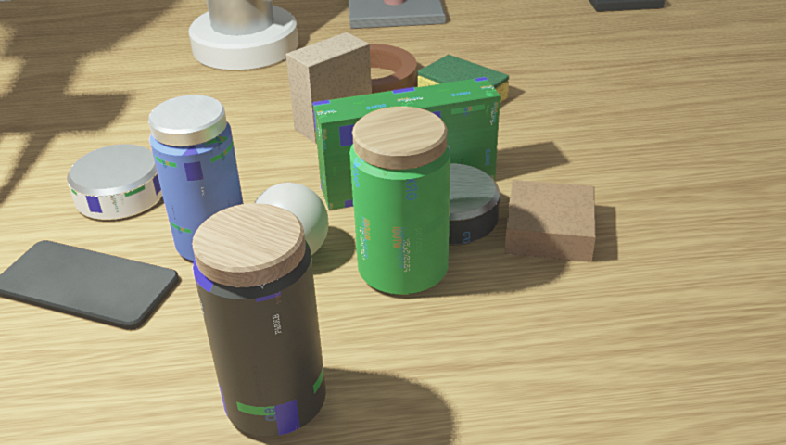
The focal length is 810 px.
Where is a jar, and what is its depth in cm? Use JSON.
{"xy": [401, 198], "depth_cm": 59.4}
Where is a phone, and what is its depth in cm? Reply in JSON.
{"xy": [87, 284], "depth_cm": 66.6}
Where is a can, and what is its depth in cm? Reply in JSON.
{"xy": [115, 182], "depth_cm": 73.7}
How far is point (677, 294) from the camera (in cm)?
65.1
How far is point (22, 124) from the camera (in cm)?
89.6
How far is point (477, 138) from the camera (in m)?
0.749
